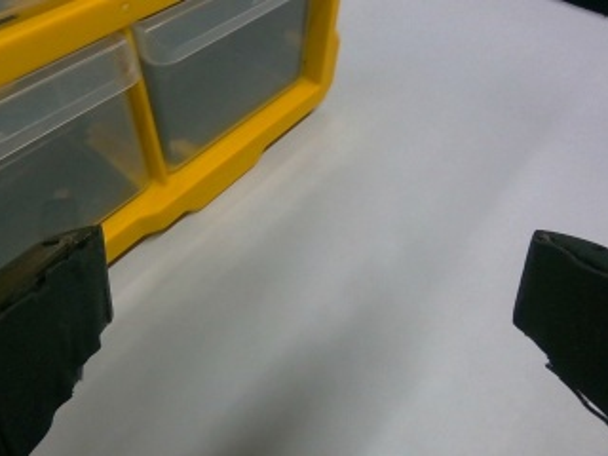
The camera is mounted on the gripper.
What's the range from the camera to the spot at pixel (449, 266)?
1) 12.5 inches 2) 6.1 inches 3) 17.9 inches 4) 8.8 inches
4) 8.8 inches

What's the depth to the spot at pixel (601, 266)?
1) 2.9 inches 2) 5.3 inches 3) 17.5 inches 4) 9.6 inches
1) 2.9 inches

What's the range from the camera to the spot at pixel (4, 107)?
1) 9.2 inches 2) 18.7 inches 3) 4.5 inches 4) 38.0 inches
3) 4.5 inches

